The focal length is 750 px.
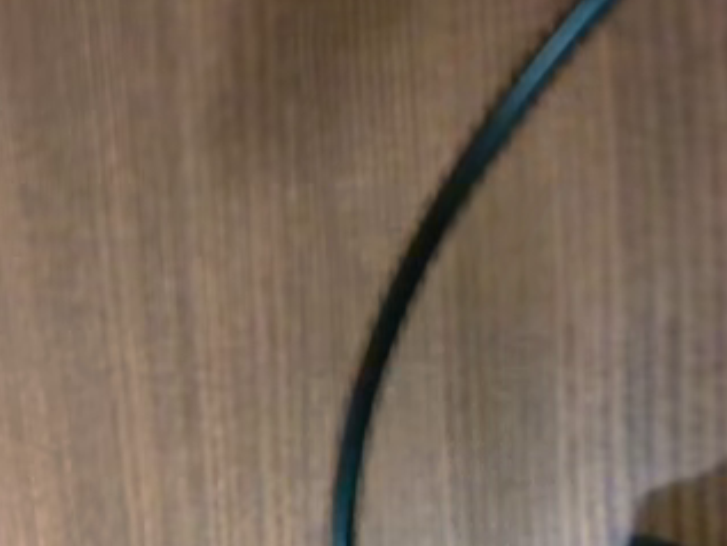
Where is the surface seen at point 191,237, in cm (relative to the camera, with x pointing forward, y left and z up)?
(14.7, 3.5, 0.7)

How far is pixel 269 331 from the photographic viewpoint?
13.8cm

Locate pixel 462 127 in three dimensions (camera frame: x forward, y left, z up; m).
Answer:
(0.110, -0.014, 0.021)

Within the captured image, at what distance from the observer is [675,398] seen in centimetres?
9.7

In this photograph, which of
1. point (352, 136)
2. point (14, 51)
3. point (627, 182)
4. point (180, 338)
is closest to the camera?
point (627, 182)

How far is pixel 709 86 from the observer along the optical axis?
9.1 centimetres

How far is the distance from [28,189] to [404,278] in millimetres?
112

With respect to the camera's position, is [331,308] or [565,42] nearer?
[565,42]

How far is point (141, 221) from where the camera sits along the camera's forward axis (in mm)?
156

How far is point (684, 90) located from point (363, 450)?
0.074m

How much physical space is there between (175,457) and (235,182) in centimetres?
6.4

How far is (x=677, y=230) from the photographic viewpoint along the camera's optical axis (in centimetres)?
9.5

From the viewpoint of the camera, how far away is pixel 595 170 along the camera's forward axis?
0.100 metres

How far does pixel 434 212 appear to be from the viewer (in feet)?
0.373

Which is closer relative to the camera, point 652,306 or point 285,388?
point 652,306

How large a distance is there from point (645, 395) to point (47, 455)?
159 millimetres

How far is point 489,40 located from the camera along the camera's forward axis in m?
0.105

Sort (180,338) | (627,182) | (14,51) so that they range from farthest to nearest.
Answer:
(14,51), (180,338), (627,182)

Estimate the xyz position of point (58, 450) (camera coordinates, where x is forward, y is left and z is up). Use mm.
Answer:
(190, 82, -48)

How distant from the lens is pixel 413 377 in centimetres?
12.0

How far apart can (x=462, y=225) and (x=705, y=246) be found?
0.106 ft

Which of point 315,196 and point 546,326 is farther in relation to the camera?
point 315,196
